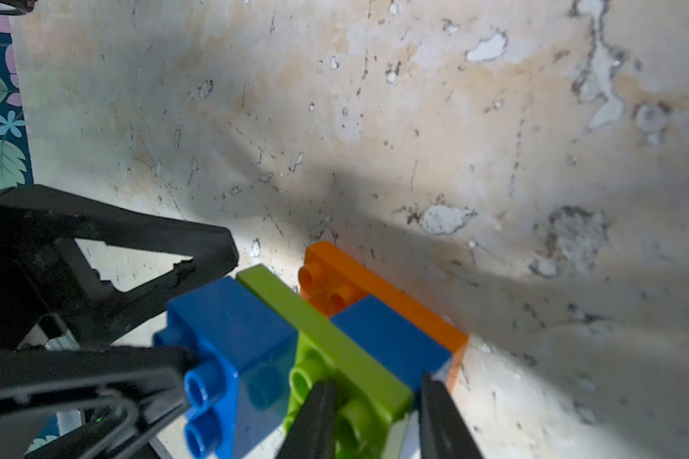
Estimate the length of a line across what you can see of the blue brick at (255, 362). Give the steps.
True size ≈ 2.7 cm
Edges: (185, 386), (295, 350)
Size in pixels = √((295 - 185)² + (386 - 350)²) = 116 px
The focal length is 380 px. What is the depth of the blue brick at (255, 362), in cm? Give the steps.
Distance from the camera = focal length · true size / size in pixels = 380 · 2.7 / 116 = 8.8 cm
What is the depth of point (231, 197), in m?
0.184
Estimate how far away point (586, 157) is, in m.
0.087
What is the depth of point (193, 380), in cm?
9.4
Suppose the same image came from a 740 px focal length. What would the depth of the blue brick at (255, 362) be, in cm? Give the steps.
Distance from the camera = focal length · true size / size in pixels = 740 · 2.7 / 116 = 17.2 cm
